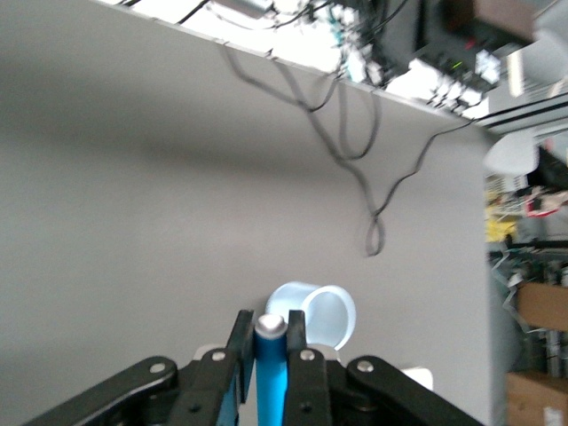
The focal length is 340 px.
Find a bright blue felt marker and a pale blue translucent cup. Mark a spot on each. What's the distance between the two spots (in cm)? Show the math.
Bright blue felt marker: pixel (271, 364), depth ~ 14.9 cm
Pale blue translucent cup: pixel (315, 315), depth ~ 54.7 cm
Difference across the image ~ 11.0 cm
Depth difference = 54.7 - 14.9 = 39.8 cm
Straight-line distance = sqrt(difference across the image**2 + depth difference**2) = sqrt(11.0**2 + 39.8**2) = 41.3 cm
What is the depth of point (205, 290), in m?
0.484
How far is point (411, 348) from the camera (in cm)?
67.7
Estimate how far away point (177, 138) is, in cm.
48.0
